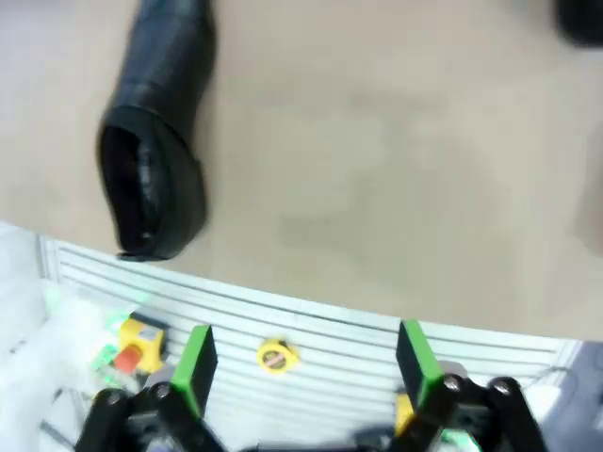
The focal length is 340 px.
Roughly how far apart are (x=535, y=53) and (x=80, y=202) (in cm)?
50.7

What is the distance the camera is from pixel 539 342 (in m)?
0.468

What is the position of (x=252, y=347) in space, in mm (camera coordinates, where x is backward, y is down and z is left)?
(-545, 194, 83)

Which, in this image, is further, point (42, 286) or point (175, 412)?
point (42, 286)

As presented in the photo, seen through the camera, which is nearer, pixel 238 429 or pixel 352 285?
pixel 352 285

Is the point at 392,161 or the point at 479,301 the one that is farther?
the point at 479,301

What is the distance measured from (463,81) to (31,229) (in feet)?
1.790

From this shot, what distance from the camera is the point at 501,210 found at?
0.938 ft

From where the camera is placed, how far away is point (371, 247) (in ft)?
1.034

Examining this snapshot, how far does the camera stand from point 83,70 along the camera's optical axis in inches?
11.48

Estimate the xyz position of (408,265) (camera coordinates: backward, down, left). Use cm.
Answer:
(-31.6, 3.2, -10.1)

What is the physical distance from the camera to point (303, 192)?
1.007 feet

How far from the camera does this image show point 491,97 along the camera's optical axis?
25.4 centimetres

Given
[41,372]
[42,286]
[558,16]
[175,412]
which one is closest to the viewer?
[175,412]

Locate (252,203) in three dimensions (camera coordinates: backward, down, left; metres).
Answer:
(-0.317, -0.026, 0.047)

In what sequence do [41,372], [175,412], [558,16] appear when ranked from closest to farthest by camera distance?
[175,412] < [558,16] < [41,372]

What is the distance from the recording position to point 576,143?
0.251 meters

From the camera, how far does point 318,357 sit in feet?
1.745

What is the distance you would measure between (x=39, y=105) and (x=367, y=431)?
29.04 inches

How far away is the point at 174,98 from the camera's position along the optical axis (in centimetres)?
23.4

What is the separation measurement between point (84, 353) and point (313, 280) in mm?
455

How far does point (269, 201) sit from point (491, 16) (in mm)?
271

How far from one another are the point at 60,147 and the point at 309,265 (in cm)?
32.1
